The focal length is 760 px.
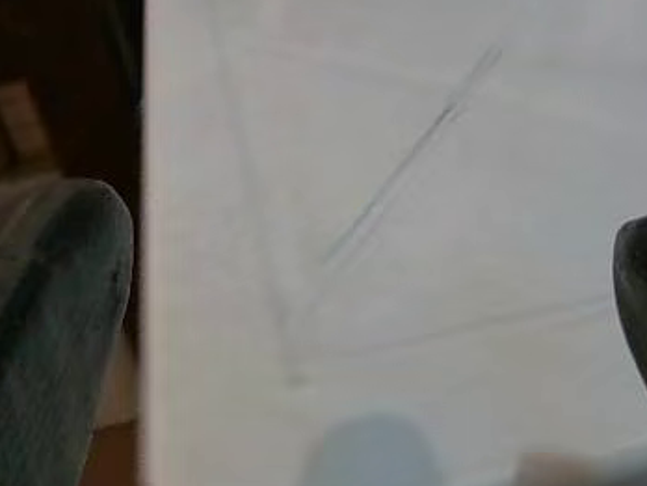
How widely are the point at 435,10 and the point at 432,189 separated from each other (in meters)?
0.119

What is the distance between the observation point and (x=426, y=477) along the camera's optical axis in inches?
4.77

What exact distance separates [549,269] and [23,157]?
40.06 inches

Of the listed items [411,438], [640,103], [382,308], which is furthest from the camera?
[640,103]

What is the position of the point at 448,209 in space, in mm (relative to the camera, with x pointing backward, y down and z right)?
(-179, -8, 30)

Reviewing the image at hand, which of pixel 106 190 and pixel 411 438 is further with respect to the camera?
pixel 411 438

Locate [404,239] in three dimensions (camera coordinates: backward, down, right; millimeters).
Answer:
(-171, -1, 18)

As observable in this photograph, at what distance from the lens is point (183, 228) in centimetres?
18.2

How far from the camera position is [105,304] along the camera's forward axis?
9.2 centimetres

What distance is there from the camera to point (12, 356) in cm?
6.6

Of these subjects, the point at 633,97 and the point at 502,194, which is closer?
the point at 502,194

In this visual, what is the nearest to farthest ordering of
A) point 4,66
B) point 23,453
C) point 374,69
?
point 23,453 → point 374,69 → point 4,66

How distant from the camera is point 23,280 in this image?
73 millimetres

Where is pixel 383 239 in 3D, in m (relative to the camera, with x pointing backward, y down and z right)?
(-0.172, -0.001, 0.014)

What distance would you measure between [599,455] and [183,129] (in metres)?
0.149

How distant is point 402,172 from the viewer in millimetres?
193

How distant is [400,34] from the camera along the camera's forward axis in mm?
263

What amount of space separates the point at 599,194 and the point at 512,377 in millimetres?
63

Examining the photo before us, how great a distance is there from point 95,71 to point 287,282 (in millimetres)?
394

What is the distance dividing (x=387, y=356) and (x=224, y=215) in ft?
0.203

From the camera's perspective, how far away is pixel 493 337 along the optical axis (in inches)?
5.70

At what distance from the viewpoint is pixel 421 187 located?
0.614ft
